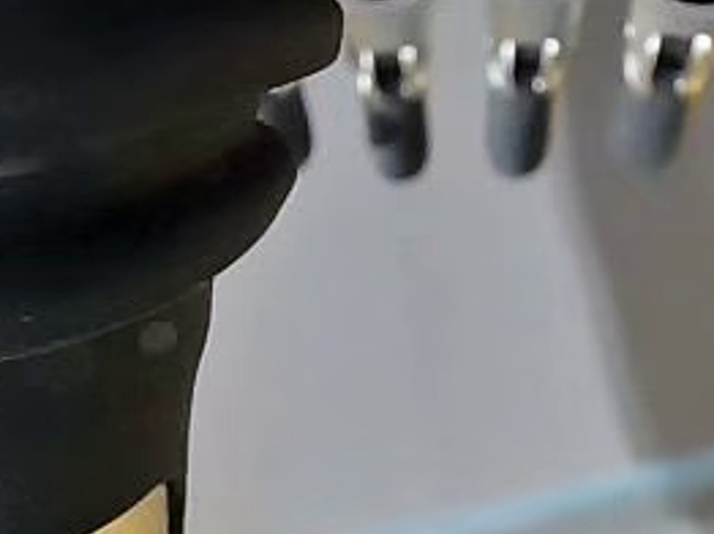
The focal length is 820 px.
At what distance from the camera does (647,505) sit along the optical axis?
2.569ft

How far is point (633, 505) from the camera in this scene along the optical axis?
0.790 meters

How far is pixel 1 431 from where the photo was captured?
74mm

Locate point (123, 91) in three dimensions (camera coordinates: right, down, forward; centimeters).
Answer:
(-1.6, -1.2, 5.8)

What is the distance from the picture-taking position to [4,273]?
6.4cm

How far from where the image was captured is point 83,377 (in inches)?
2.91

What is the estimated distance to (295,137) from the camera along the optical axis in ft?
0.416

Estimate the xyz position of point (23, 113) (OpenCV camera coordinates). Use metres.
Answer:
(-0.022, -0.010, 0.056)

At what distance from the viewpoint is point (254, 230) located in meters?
0.077

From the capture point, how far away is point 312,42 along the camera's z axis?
71 mm

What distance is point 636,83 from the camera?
6.65 inches

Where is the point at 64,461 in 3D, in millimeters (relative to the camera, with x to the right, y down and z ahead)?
(-26, 18, 77)
